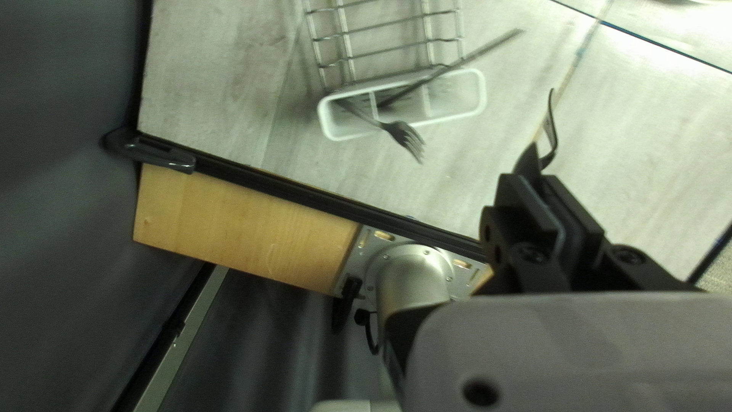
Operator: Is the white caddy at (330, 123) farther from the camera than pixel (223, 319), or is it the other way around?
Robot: pixel (223, 319)
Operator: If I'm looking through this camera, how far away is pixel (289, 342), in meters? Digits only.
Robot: 0.815
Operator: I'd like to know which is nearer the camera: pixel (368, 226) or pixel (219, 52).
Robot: pixel (219, 52)
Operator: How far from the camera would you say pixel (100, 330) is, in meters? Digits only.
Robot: 0.509
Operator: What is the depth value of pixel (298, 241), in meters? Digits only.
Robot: 0.573
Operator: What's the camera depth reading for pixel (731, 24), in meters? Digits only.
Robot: 0.455
